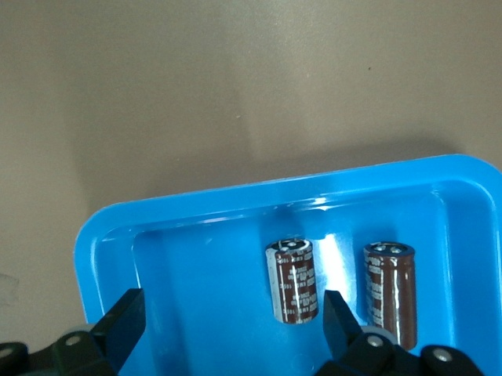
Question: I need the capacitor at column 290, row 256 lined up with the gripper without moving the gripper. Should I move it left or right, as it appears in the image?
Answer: left

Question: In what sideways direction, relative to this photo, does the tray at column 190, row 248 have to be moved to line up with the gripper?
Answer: right

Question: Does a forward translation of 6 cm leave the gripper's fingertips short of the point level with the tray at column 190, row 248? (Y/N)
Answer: N

